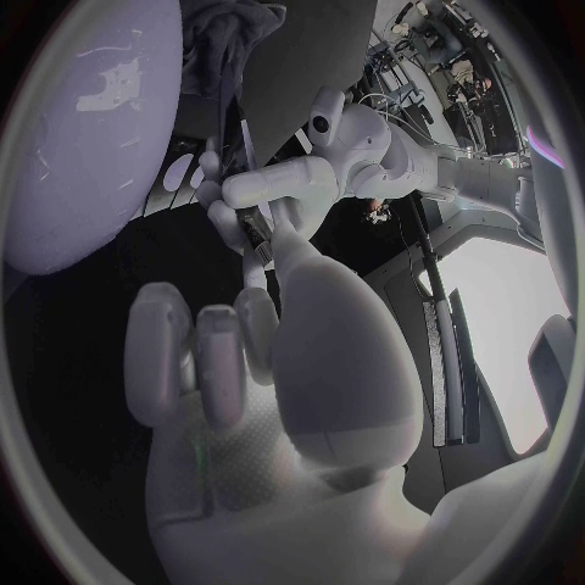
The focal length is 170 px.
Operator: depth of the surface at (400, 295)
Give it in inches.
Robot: The surface at (400, 295) is at a depth of 75.4 in.
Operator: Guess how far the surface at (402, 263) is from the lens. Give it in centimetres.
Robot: Measured from the camera, the surface at (402, 263) is 226.6 cm away.
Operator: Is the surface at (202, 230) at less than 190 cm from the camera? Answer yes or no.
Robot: Yes.
